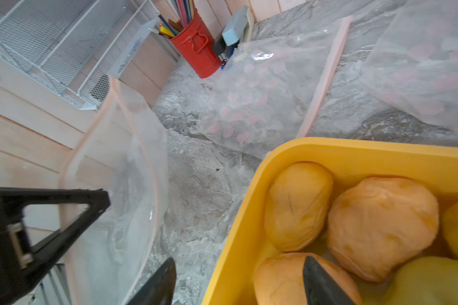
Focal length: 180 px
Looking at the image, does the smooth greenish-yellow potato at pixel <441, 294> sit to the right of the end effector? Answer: Yes
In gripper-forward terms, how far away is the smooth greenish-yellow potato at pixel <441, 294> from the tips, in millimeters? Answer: About 5 millimeters, forward only.
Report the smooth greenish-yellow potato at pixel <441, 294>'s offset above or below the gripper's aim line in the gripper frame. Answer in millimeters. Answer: You'd move 28 millimeters down.
